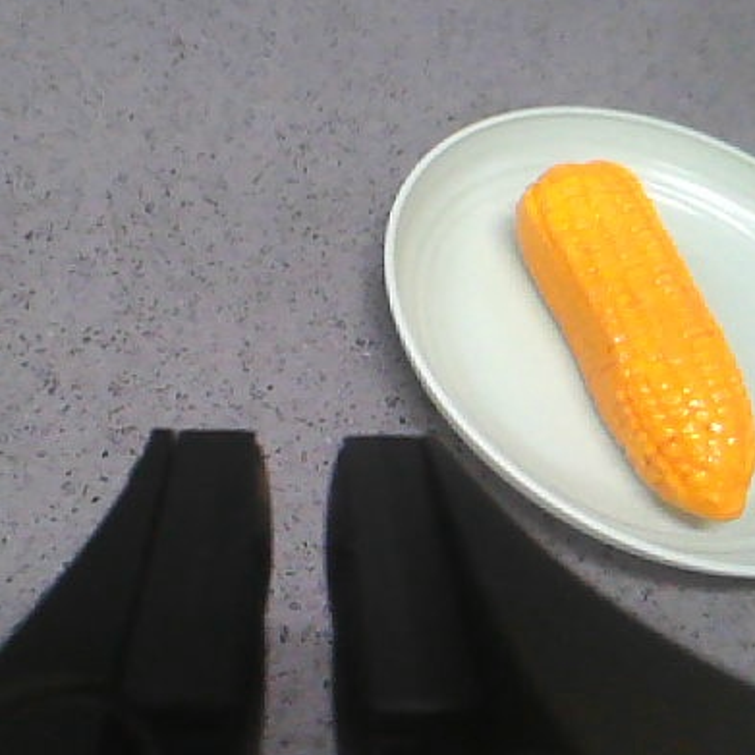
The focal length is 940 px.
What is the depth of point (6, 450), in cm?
28.4
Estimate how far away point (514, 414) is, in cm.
31.4
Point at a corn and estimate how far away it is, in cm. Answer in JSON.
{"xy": [657, 362], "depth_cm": 29.6}
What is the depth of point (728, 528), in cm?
29.8
